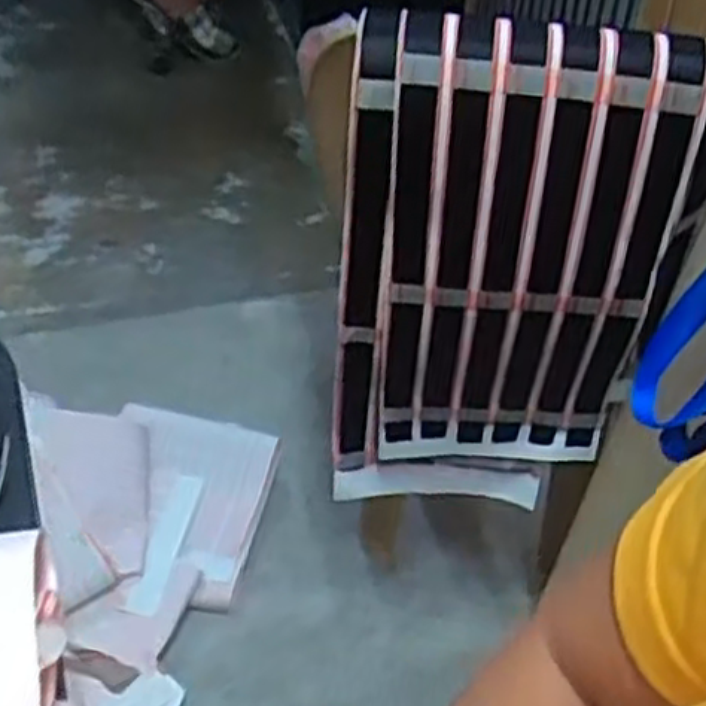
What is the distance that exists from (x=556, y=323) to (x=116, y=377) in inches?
31.45

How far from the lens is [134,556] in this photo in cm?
121.2

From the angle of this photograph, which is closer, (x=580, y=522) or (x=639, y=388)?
(x=639, y=388)

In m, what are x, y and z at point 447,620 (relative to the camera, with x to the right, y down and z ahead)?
(0.120, 0.340, 1.244)

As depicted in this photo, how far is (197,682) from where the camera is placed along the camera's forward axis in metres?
1.144

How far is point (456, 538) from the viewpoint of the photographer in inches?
53.02

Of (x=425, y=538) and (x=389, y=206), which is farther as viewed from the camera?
(x=425, y=538)

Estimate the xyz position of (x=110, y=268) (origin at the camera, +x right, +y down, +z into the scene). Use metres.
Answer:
(-0.383, -0.127, 1.681)

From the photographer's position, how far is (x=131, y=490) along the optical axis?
123.9 centimetres

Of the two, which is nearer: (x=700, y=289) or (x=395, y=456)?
(x=700, y=289)

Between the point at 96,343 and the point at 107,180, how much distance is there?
1.427 ft

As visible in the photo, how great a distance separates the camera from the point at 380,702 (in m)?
1.176

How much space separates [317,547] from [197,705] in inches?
10.84

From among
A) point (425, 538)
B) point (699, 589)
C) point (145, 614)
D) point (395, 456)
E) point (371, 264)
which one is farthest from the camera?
point (425, 538)

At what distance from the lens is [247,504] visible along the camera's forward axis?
50.90 inches

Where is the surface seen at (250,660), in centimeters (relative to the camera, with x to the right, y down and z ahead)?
(-12.4, 37.2, 119.0)

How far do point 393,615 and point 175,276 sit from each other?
70.2cm

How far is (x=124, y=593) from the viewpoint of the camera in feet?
3.895

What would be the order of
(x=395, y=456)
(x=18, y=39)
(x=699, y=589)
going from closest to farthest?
(x=699, y=589) < (x=395, y=456) < (x=18, y=39)

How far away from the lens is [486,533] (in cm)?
134.9

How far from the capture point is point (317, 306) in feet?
5.236

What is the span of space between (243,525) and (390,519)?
19.3cm

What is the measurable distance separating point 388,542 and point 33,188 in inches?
37.16
